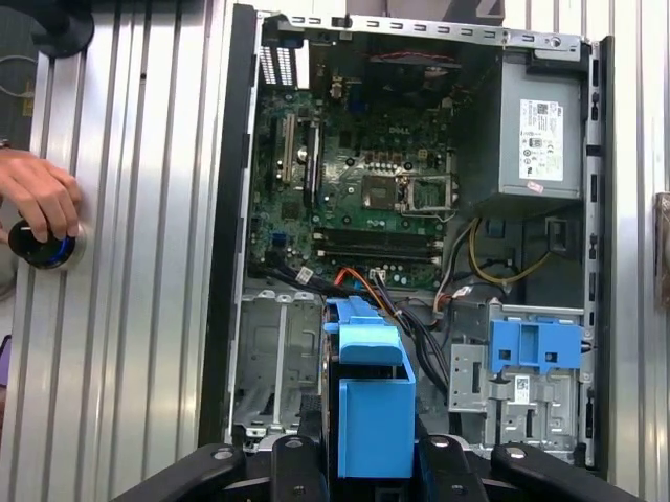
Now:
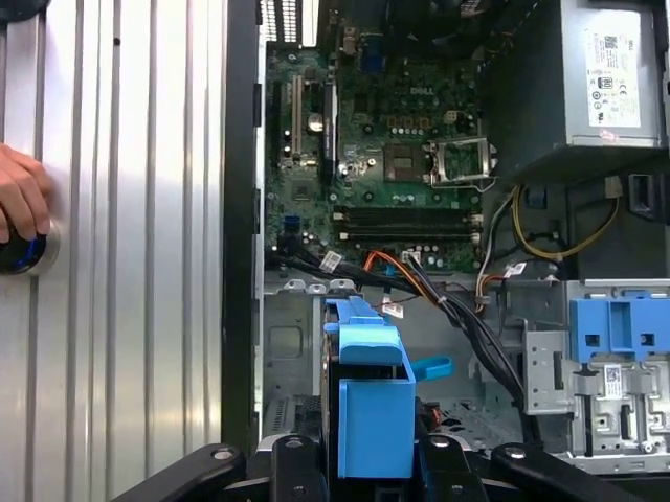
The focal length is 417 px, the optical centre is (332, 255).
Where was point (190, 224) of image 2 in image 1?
[194, 234]
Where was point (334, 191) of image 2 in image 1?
[317, 214]
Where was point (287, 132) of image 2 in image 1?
[279, 162]
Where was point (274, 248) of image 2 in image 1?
[262, 260]
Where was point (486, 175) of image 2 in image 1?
[448, 207]
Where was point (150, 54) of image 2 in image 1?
[169, 89]
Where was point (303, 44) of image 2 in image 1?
[298, 86]
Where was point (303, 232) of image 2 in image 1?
[287, 248]
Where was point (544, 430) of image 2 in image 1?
[465, 426]
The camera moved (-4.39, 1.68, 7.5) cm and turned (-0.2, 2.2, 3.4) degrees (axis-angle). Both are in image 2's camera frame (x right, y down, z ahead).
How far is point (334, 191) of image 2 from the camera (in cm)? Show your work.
Match in image 1: (317, 214)
Lens distortion: small
With the camera's turn undone = (317, 214) rotated by (0.2, -2.2, -3.4) degrees = (298, 214)
Disparity in x = 298 - 334 = -36 px
Pixels from centre = 298 - 332 = -34 px
Depth = (focal length × move right - pixels from centre × move ahead) / disparity = (417 × (-4.39) - (-34) × 7.5) / (-36) = (-1830.63 - (-255)) / (-36) = -1575.63 / (-36) = 43.8 cm
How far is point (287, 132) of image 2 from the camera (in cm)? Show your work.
Match in image 1: (279, 162)
Lens distortion: small
With the camera's turn undone = (279, 162) rotated by (0.2, -2.2, -3.4) degrees = (257, 164)
Disparity in y = 164 - 132 = 32 px
Pixels from centre = 164 - 255 = -91 px
Depth = (focal length × move down - pixels from centre × move ahead) / disparity = (417 × 1.68 - (-91) × 7.5) / 32 = (700.56 - (-682.5)) / 32 = 1383.06 / 32 = 43.2 cm
